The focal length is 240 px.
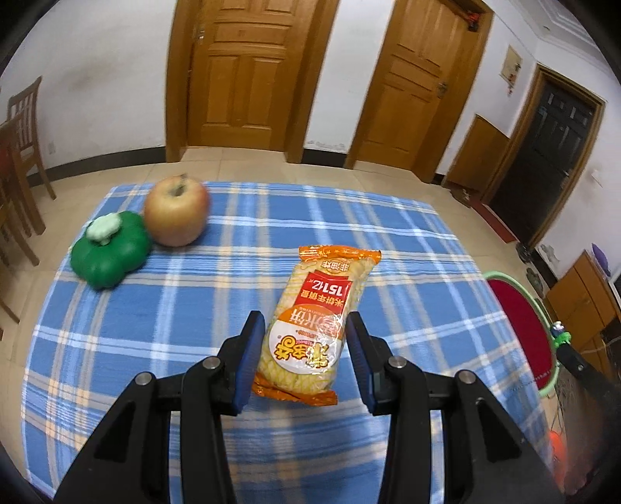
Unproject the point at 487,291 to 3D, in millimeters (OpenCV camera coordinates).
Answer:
(254, 49, 265)

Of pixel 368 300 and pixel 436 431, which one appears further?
pixel 368 300

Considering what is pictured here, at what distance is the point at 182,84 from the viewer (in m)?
1.111

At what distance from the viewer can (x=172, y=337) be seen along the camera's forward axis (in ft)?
0.496

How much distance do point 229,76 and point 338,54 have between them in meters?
0.765

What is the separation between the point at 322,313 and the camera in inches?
4.51

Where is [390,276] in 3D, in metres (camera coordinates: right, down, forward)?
(0.088, 0.022, 0.245)

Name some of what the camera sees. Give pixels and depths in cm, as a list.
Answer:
- snack packet (314, 326): 11.0 cm

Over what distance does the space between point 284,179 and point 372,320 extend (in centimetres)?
139.5

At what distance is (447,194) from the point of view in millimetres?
2026

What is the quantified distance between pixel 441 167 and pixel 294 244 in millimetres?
2341

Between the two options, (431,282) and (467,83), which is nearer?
(431,282)

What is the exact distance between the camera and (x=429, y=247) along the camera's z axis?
0.301 metres

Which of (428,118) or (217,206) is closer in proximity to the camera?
(217,206)

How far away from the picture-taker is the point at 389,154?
199.5cm

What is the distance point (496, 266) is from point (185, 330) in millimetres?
1912

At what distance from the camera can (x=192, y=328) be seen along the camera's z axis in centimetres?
16.1

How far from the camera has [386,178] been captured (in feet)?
6.064
